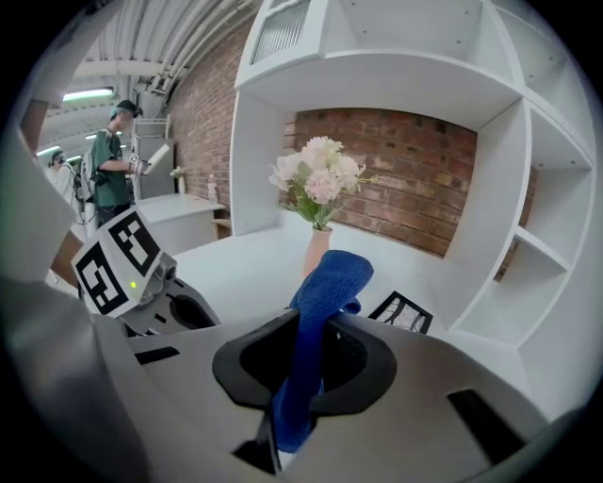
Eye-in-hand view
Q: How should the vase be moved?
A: Hold it gently by its body and keep it upright so the flowers don't fall out.
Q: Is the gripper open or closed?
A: The gripper is closed on a blue cloth.
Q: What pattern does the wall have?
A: The wall has a pattern of reddish-brown bricks with pale mortar lines.
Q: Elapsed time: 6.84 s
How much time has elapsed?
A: 6.84 s
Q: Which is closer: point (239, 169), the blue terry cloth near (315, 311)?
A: That would be the blue terry cloth near (315, 311).
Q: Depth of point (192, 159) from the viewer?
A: Maybe 45.5 inches.
